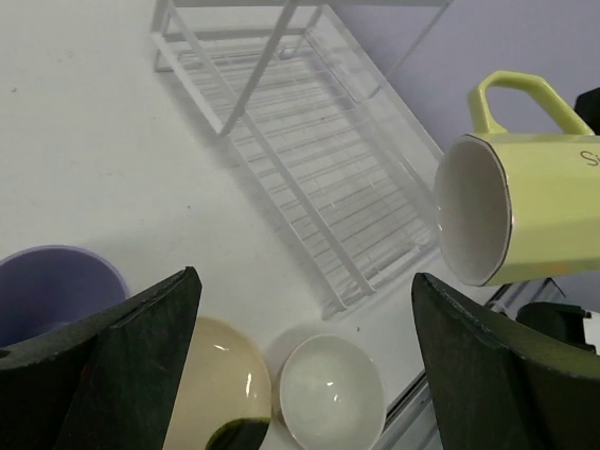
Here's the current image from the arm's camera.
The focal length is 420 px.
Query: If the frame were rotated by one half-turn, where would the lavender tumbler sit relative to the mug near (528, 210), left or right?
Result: right
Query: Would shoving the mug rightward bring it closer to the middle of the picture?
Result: no
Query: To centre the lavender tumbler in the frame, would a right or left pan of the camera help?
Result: left
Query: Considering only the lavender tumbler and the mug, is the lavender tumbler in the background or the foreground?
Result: the background
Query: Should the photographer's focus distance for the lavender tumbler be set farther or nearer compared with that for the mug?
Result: farther
